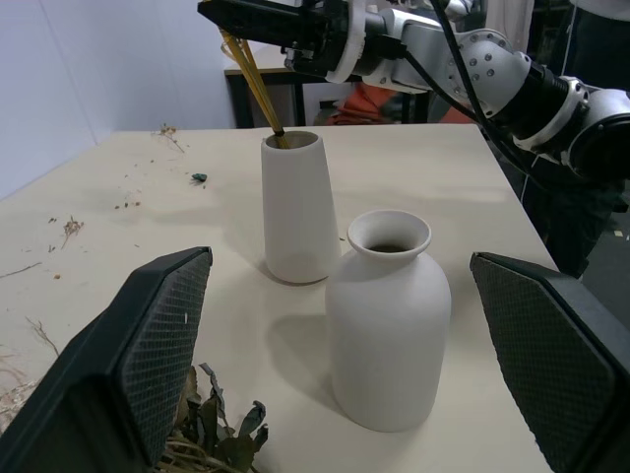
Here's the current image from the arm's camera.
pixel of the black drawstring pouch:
not in this picture
3D distance between point (x=295, y=353) and the rounded vase near (x=389, y=325):
12.7 cm
lens-to-point (x=535, y=356) distance:
7.4 cm
